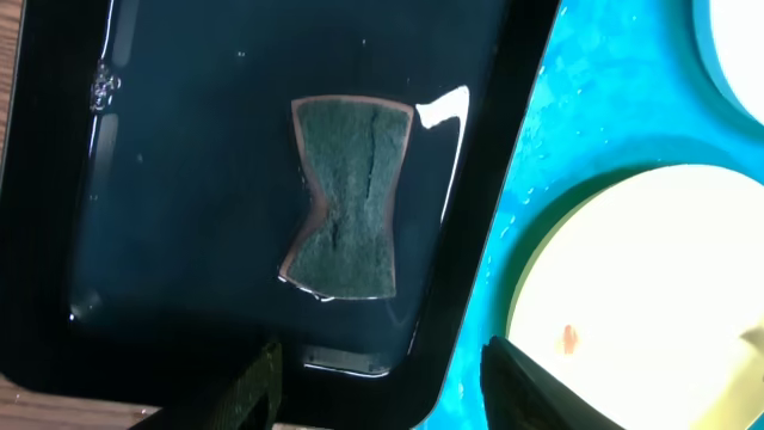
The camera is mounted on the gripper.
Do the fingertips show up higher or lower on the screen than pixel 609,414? higher
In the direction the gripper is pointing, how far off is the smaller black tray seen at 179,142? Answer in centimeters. 10.5 centimeters
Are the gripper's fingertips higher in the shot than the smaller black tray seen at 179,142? no
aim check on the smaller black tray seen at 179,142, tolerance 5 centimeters no
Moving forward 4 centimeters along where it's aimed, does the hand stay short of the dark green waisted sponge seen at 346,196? yes
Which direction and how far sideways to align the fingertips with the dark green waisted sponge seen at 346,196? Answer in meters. left: 0.017 meters
